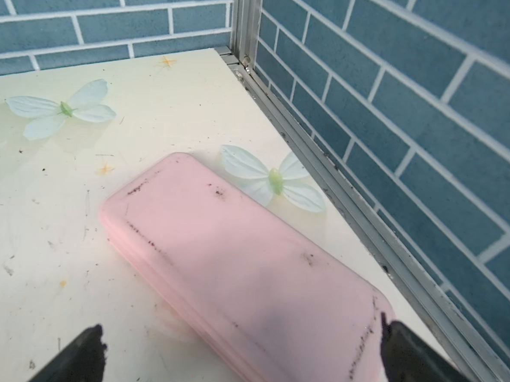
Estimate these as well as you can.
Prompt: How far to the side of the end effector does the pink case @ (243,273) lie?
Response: 0.4 cm right.

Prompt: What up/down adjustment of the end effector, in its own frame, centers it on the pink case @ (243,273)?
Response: 4.9 cm down.

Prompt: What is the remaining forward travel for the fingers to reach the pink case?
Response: 7.4 cm.

